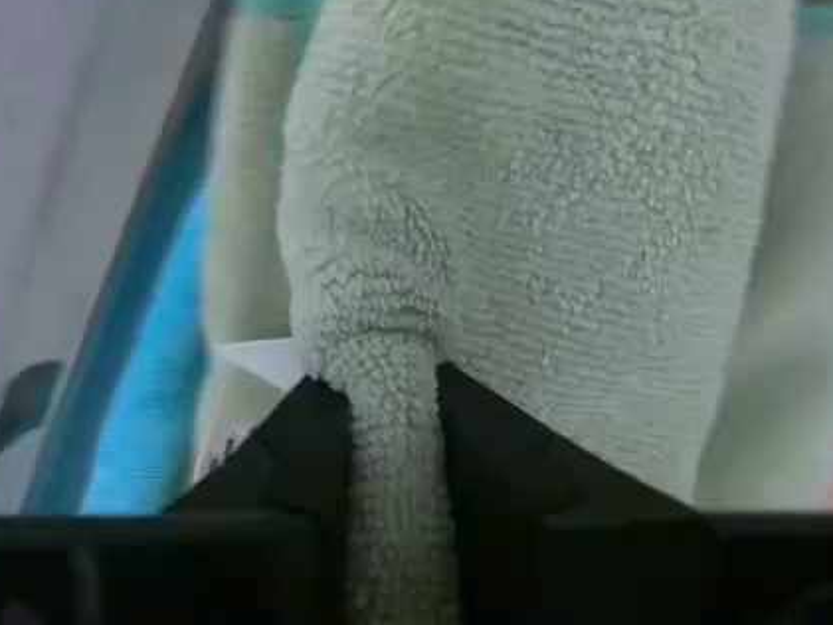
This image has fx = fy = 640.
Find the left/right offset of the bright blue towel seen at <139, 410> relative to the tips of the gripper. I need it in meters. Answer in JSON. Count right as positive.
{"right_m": -0.060}

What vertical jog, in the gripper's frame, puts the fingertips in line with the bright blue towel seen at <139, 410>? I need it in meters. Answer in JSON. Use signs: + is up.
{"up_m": -0.036}

